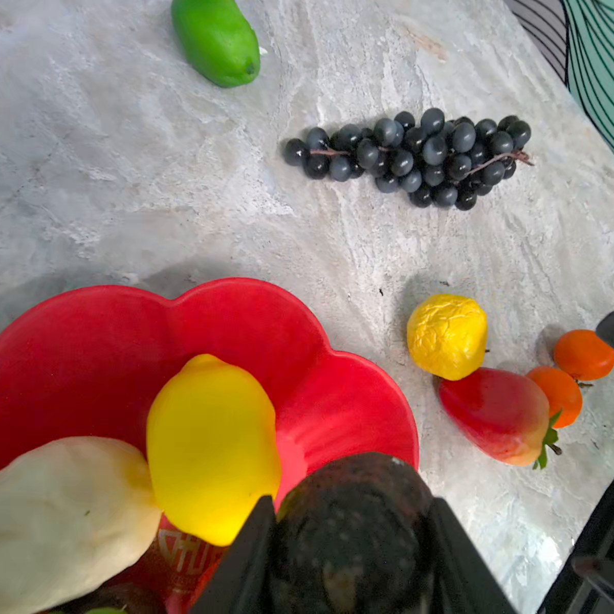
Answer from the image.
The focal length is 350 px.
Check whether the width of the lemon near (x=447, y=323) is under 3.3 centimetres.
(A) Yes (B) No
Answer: B
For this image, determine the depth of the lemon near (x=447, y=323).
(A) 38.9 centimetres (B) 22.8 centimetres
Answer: B
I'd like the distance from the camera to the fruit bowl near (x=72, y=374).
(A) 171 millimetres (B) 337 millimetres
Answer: A
